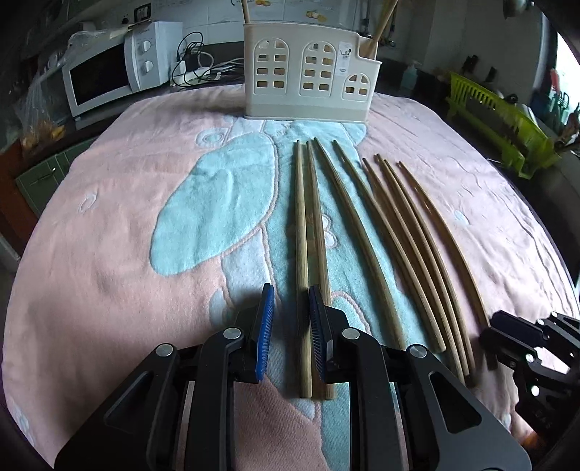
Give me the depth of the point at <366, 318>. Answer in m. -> 0.124m
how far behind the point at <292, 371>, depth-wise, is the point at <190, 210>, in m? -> 0.063m
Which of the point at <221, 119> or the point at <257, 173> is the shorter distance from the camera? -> the point at <257, 173>
